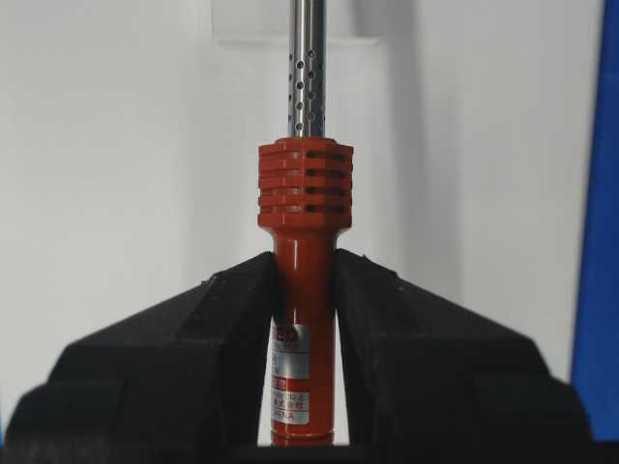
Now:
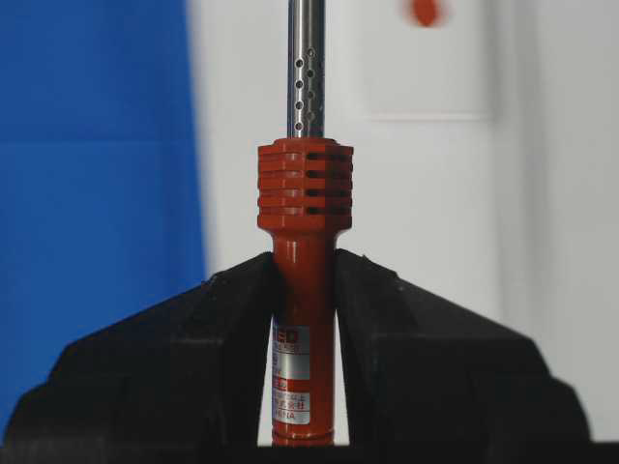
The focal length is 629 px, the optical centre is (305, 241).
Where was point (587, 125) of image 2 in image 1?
[500, 73]
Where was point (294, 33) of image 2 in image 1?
moved
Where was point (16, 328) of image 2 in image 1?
out of view
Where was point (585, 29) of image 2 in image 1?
out of view
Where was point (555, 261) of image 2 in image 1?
[449, 255]
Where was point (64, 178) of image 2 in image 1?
out of view
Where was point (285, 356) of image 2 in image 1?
moved
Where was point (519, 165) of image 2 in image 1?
[408, 128]
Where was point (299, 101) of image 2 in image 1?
moved
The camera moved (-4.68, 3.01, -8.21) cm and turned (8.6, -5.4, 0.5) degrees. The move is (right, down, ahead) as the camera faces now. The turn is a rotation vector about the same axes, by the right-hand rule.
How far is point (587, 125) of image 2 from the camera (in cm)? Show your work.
Same point in image 1: (500, 73)
Lens distortion: small
Corrected for the turn = (500, 73) rotated by (-8.6, 5.4, -0.5) degrees = (559, 165)
Shift in y = 165 - 125 = 40 px
Pixels from centre = 165 - 241 = -76 px
Depth = (focal length × move down - pixels from centre × move ahead) / shift = (629 × 3.01 - (-76) × (-8.21)) / 40 = (1893.29 - 623.96) / 40 = 1269.33 / 40 = 31.7 cm
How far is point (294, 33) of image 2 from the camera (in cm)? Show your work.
Same point in image 1: it moved, so can't triangulate
Depth by eye ≈ 15.9 cm
